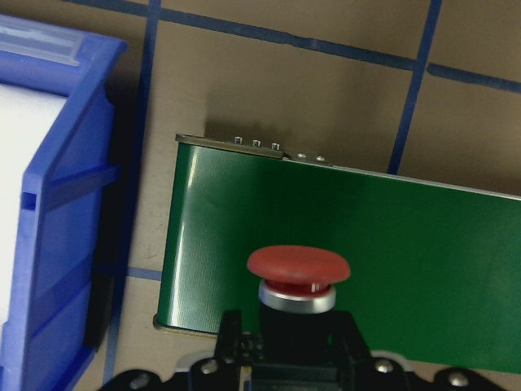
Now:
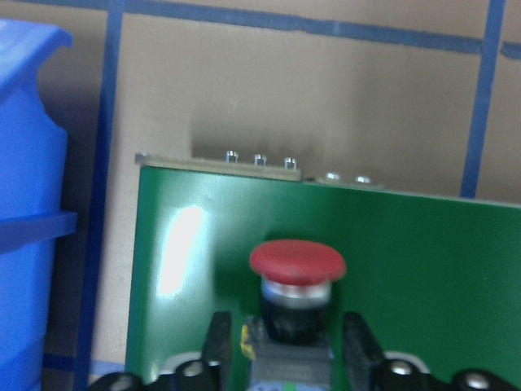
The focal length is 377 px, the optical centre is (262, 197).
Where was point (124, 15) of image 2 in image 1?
[159, 21]
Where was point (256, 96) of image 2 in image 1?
[254, 89]
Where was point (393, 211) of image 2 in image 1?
[336, 180]
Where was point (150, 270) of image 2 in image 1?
[184, 208]
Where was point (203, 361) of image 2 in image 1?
on the gripper
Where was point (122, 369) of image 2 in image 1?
[150, 274]
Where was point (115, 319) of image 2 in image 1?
[146, 240]
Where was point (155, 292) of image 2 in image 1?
[186, 222]
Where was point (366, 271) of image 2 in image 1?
[317, 215]
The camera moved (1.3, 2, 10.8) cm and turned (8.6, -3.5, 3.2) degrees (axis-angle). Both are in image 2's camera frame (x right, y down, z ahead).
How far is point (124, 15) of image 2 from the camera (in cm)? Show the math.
In image 1: (159, 21)
Lens distortion: small
Without the rotation = (159, 21) rotated by (-8.6, 3.5, -3.2) degrees = (181, 93)
Shift in y = 93 - 15 = 78 px
Pixels from centre = 93 - 197 = -104 px
Depth = (focal length * move down - pixels from centre * move ahead) / shift = (377 * 2 - (-104) * 10.8) / 78 = (754 - (-1123.2)) / 78 = 1877.2 / 78 = 24.1 cm
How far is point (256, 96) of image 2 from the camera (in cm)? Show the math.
In image 1: (254, 89)
Lens distortion: small
Without the rotation = (254, 89) rotated by (-8.6, 3.5, -3.2) degrees = (273, 148)
Shift in y = 148 - 96 = 52 px
Pixels from centre = 148 - 197 = -49 px
Depth = (focal length * move down - pixels from centre * move ahead) / shift = (377 * 2 - (-49) * 10.8) / 52 = (754 - (-529.2)) / 52 = 1283.2 / 52 = 24.7 cm
